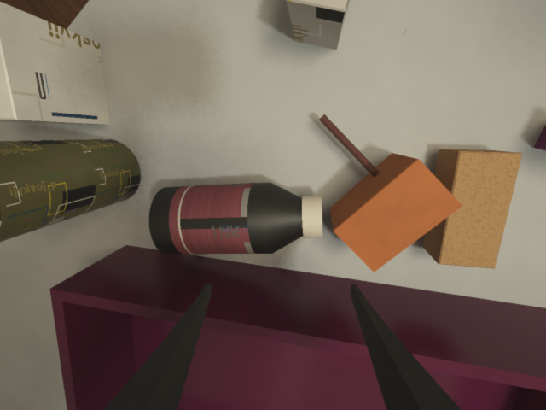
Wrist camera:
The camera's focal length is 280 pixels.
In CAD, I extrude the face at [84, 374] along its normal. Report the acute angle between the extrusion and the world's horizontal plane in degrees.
0

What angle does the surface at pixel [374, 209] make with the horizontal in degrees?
0

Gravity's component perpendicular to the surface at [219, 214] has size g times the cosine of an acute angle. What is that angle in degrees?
22

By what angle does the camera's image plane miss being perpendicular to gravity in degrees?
17

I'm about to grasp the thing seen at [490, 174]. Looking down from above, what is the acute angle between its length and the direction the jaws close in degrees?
88

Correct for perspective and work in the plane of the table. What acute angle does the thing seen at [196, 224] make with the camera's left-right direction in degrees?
4

